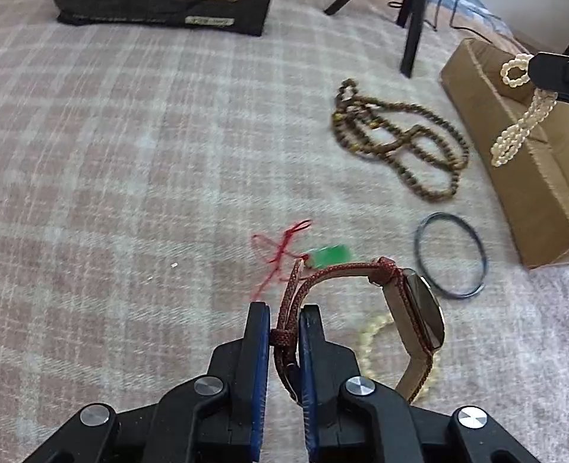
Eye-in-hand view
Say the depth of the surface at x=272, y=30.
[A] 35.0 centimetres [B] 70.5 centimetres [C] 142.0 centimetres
[A]
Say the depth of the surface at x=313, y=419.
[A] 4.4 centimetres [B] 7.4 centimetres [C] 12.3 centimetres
[B]
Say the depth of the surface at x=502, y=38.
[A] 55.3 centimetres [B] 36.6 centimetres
[A]
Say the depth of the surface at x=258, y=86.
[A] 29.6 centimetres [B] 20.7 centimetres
[A]
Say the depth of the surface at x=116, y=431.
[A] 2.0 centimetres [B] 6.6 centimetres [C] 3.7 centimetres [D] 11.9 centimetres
[B]
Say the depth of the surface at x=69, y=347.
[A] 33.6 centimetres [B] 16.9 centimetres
[B]
